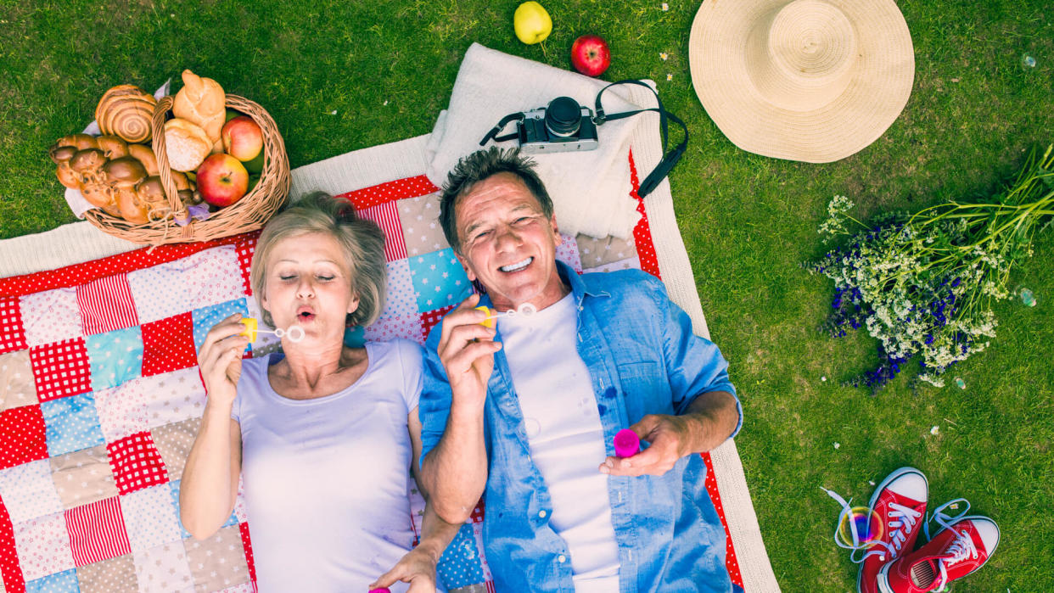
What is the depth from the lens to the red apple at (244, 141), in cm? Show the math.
Opposite edges: (242, 115), (242, 162)
Actual size parallel to the image plane ≈ 22.6 cm
Size in the image = 162 - 115 = 47 px
Focal length ≈ 590 px
Depth = focal length * actual size / size in the image = 590 * 22.6 / 47 = 283.7 cm
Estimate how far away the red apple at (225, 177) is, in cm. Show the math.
Opposite edges: (222, 153), (222, 207)
Actual size parallel to the image plane ≈ 25.7 cm
Size in the image = 207 - 153 = 54 px
Depth = focal length * actual size / size in the image = 590 * 25.7 / 54 = 280.8 cm
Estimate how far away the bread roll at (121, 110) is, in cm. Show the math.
Opposite edges: (94, 113), (153, 113)
Actual size parallel to the image plane ≈ 28.1 cm
Size in the image = 153 - 94 = 59 px
Depth = focal length * actual size / size in the image = 590 * 28.1 / 59 = 281.0 cm
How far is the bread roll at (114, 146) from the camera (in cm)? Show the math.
Opposite edges: (97, 146), (127, 146)
Actual size parallel to the image plane ≈ 14.1 cm
Size in the image = 127 - 97 = 30 px
Depth = focal length * actual size / size in the image = 590 * 14.1 / 30 = 277.3 cm
